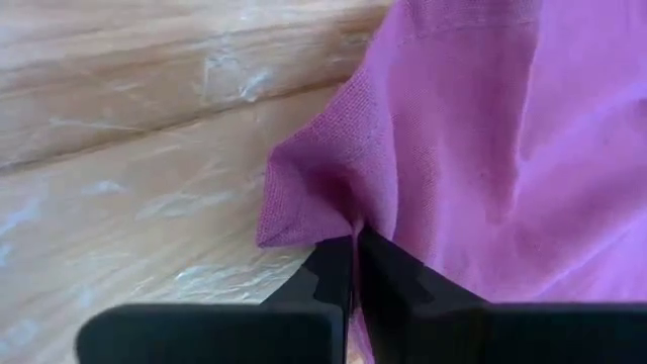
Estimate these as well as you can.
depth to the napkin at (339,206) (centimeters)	10
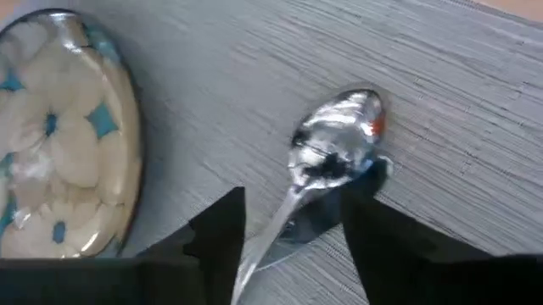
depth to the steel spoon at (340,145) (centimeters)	14
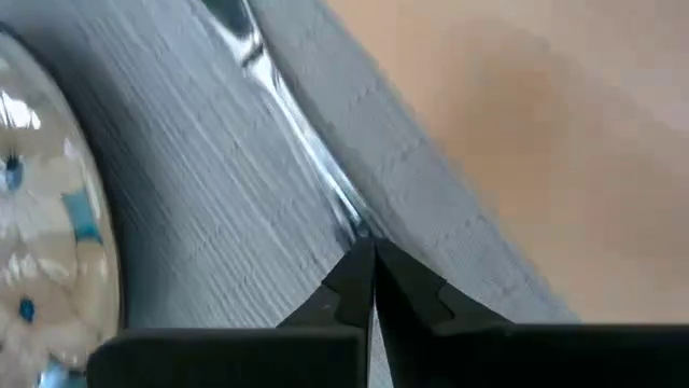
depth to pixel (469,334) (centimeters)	5
